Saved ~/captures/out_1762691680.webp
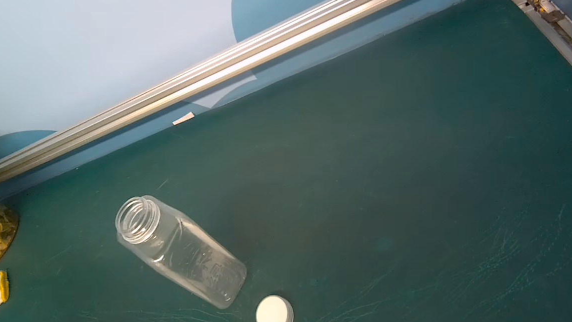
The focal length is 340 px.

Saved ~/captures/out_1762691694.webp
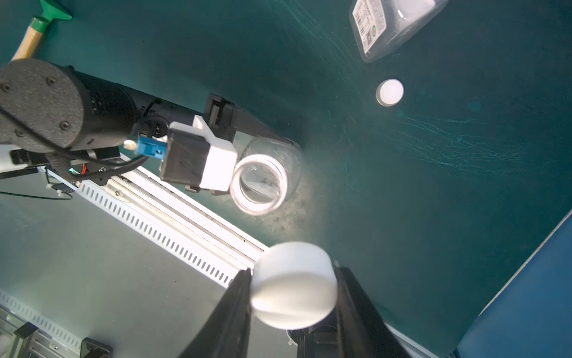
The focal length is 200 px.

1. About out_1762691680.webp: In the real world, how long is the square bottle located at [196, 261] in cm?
Looks like 16.1 cm.
